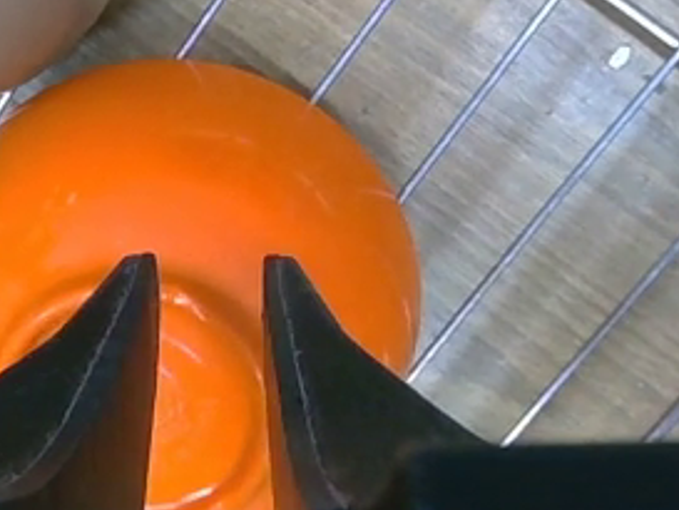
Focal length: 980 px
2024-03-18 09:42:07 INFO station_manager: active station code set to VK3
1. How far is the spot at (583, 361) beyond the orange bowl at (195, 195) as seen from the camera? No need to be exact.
The gap is 9 cm.
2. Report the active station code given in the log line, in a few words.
Station code VK3
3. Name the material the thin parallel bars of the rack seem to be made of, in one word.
Metal
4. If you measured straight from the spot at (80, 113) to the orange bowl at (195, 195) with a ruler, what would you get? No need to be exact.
I'd say 3 cm.
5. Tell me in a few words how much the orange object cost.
Can't tell from the photo.
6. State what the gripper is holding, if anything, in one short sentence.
The gripper's fingers are apart and don't appear to be holding anything.
